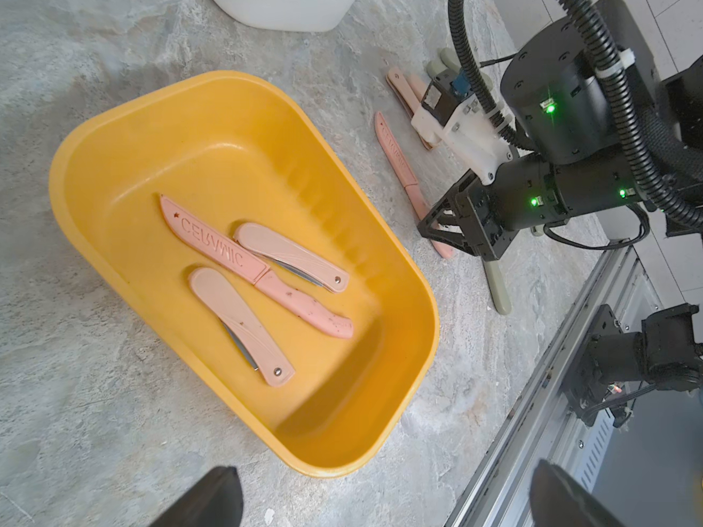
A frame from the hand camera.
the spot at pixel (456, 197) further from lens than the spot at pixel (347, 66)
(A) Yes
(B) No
(B)
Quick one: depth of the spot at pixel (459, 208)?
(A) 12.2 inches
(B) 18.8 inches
(A)
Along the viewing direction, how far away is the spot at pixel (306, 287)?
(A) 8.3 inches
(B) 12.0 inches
(B)
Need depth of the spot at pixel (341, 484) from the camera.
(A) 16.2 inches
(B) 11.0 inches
(B)
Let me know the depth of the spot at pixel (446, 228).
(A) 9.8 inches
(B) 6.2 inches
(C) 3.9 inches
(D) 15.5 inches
(D)
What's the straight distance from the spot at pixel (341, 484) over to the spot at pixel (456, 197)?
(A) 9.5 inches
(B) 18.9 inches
(A)
